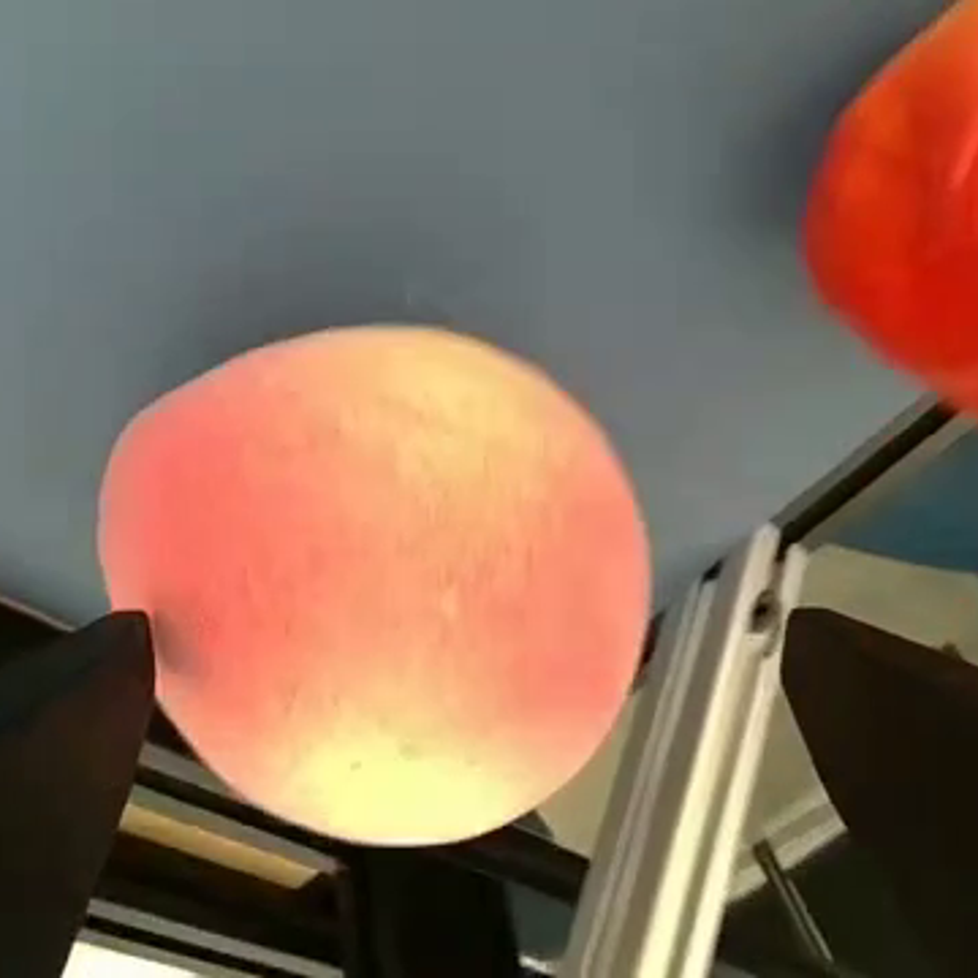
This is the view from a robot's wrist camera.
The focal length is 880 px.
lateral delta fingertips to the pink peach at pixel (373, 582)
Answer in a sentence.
With respect to the gripper tips, the lateral displacement of the pink peach at pixel (373, 582) is 0.011 m left.

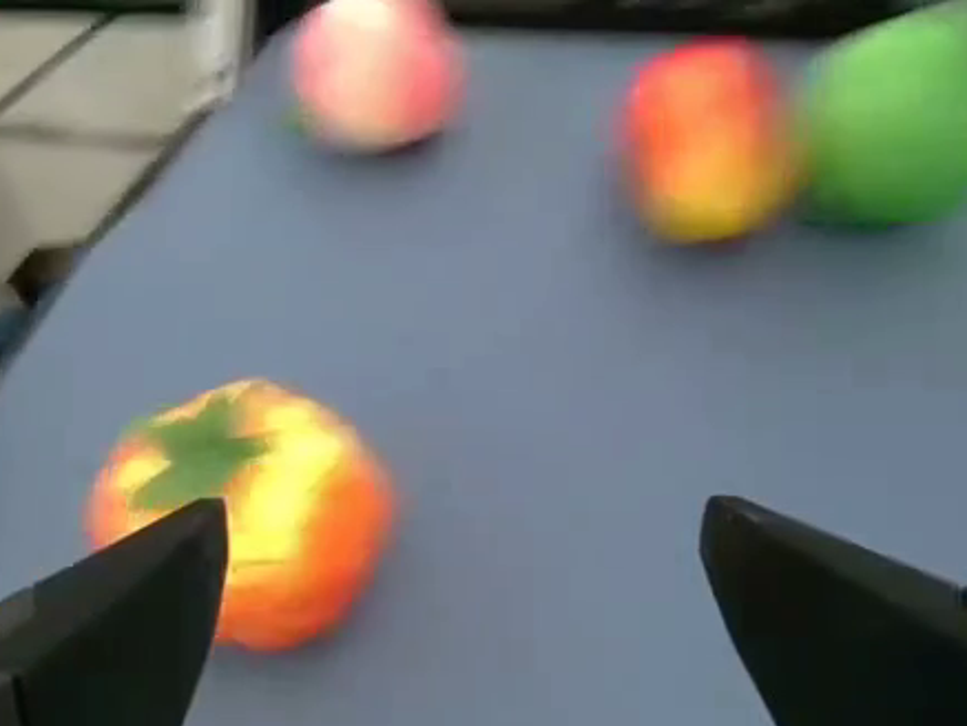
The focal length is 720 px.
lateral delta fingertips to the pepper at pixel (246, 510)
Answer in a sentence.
With respect to the gripper tips, the lateral displacement of the pepper at pixel (246, 510) is 0.048 m left.

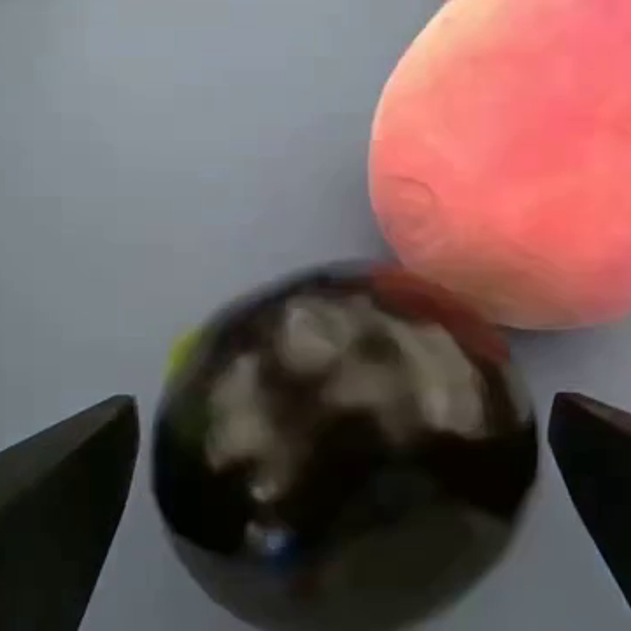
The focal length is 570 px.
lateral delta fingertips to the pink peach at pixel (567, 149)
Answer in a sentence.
With respect to the gripper tips, the lateral displacement of the pink peach at pixel (567, 149) is 0.038 m right.

